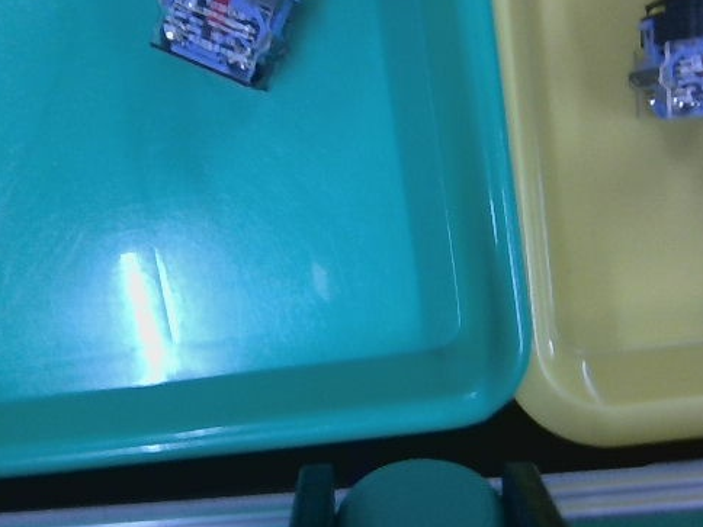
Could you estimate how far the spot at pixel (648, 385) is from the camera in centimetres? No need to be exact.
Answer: Maybe 23 cm.
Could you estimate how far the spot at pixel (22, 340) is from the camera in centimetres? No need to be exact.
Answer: Maybe 26 cm.
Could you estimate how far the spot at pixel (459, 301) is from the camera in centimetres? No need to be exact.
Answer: Maybe 24 cm.
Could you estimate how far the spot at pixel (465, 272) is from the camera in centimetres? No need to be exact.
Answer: Maybe 23 cm.
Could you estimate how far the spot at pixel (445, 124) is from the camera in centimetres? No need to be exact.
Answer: Maybe 22 cm.
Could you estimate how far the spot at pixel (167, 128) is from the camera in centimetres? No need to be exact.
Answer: Maybe 24 cm.
